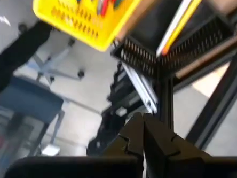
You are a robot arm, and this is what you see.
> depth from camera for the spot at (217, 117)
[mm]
roughly 184mm
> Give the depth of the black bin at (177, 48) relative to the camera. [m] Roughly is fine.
roughly 0.29m
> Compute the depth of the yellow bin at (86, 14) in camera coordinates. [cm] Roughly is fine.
roughly 28cm
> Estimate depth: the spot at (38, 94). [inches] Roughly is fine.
roughly 48in
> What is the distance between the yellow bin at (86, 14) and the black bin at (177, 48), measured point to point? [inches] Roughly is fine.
roughly 6in
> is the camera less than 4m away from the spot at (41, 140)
yes
